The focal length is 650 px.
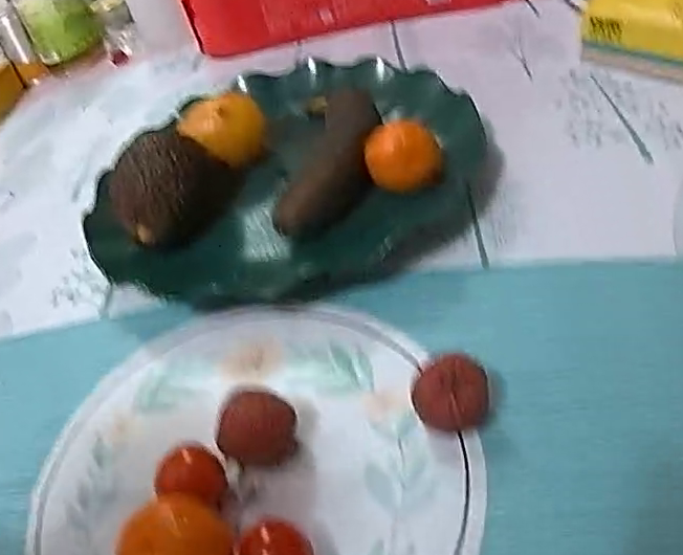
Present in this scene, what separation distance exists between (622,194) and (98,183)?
32.0 centimetres

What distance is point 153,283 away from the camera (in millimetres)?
324

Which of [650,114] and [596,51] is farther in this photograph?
[596,51]

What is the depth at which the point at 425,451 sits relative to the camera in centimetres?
24.4

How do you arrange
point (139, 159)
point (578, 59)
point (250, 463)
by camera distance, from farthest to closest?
1. point (578, 59)
2. point (139, 159)
3. point (250, 463)

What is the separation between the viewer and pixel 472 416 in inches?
9.23

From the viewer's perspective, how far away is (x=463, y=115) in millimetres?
378

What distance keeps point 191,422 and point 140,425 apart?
0.027 metres

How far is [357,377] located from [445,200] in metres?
0.103

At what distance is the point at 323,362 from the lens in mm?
288

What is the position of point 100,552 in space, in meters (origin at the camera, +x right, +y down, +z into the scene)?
(-0.104, 0.111, 0.239)

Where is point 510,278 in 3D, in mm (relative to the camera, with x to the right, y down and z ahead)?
(81, -2, 305)

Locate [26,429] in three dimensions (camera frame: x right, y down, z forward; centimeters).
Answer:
(-16.5, 7.0, 29.9)

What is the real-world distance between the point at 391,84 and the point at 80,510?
1.072 feet

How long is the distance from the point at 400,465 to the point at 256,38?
44.8 cm

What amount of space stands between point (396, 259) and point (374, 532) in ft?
0.485

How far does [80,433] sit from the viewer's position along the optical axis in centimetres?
28.9

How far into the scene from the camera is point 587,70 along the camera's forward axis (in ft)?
1.476

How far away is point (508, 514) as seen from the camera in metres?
0.218

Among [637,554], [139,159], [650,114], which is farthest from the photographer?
[650,114]

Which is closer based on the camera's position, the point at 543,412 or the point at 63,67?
the point at 543,412

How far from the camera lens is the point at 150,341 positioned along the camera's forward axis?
1.057 ft
